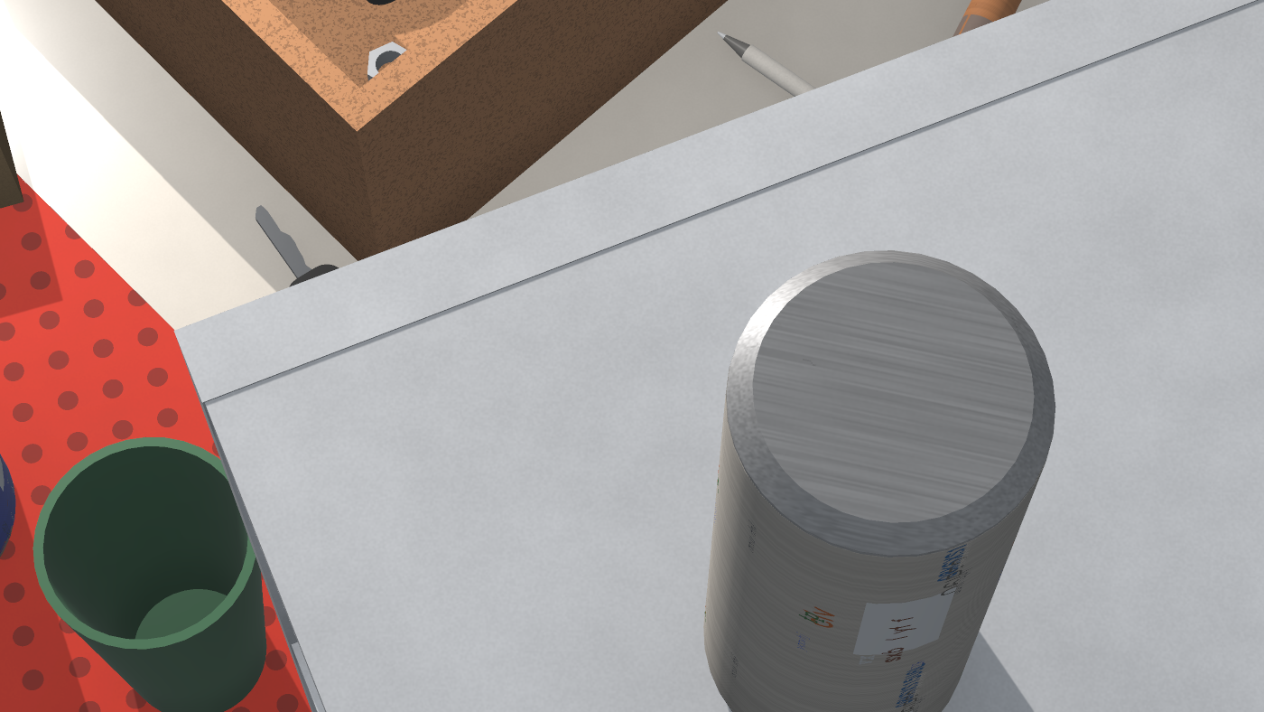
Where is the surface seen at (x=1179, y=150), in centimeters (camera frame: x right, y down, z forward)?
(12.0, -4.5, 61.7)

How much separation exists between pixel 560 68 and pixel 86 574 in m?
0.240

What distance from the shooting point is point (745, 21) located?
3.418ft

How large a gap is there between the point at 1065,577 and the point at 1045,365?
0.133 metres

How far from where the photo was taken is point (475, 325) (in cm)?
59.9

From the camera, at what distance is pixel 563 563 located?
0.578m

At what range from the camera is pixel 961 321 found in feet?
1.489

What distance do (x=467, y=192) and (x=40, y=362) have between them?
0.161 metres

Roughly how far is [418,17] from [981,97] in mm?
451

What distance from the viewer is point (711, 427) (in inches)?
23.24

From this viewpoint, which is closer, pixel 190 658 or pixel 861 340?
pixel 861 340

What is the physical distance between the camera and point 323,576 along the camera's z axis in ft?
1.893

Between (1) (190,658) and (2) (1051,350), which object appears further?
(1) (190,658)

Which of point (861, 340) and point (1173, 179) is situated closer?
point (861, 340)

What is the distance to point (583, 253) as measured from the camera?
0.605 metres

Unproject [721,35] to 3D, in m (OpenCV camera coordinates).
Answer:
(0.033, -0.118, 1.035)

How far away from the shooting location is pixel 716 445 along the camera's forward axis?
23.18 inches
